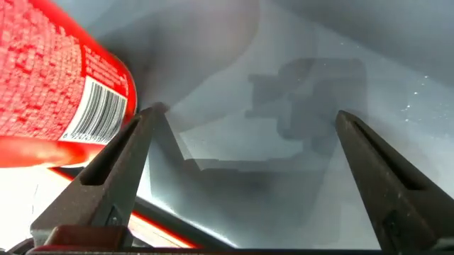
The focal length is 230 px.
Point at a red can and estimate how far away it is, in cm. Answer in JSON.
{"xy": [57, 78], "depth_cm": 7.8}
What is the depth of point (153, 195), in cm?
13.2
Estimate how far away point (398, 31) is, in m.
0.130
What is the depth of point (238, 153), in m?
0.128
